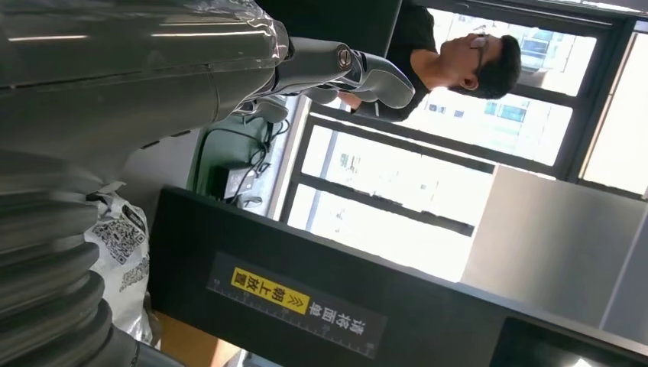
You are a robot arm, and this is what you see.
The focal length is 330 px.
**Question:** What's the camera depth reading for the point at [494, 338]? Measure in meters. Tell me briefly.
**Answer:** 0.32 m from the camera.

**Question:** what depth is the point at [565, 100] at
Measure in meters. Tell me briefly.
**Answer:** It's 2.85 m away.

**Question:** Depth reading at the point at [624, 219]? Measure in meters. Tell me briefly.
**Answer:** Somewhere near 2.63 m.

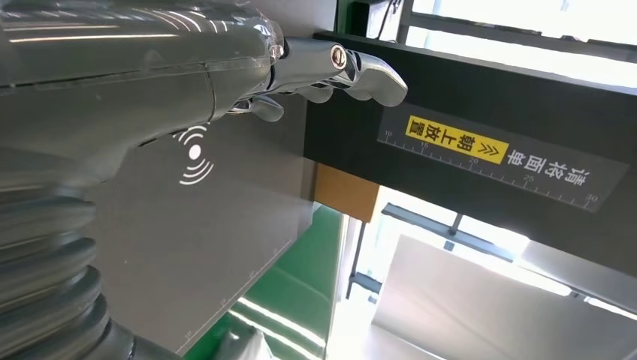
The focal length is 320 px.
**Question:** What's the camera depth reading for the point at [453, 71]? Measure in meters. Tell me briefly.
**Answer:** 0.29 m from the camera.

**Question:** what depth is the point at [578, 215] at
Measure in meters. Tell me briefly.
**Answer:** It's 0.29 m away.

**Question:** Depth reading at the point at [518, 17]? Measure in meters. Tell me briefly.
**Answer:** Somewhere near 2.75 m.

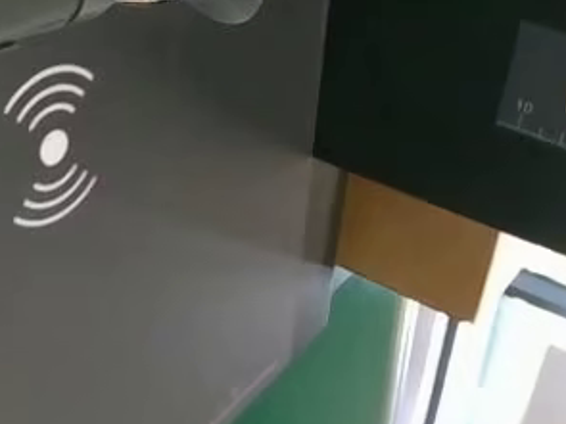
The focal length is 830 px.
**Question:** What's the camera depth reading for the point at [334, 238]? Measure in meters. Tell me briefly.
**Answer:** 0.52 m from the camera.

**Question:** what depth is the point at [231, 321] at
Measure in meters. Tell me briefly.
**Answer:** It's 0.43 m away.

**Question:** Depth reading at the point at [160, 329]? Measure in meters. Tell me briefly.
**Answer:** Somewhere near 0.37 m.

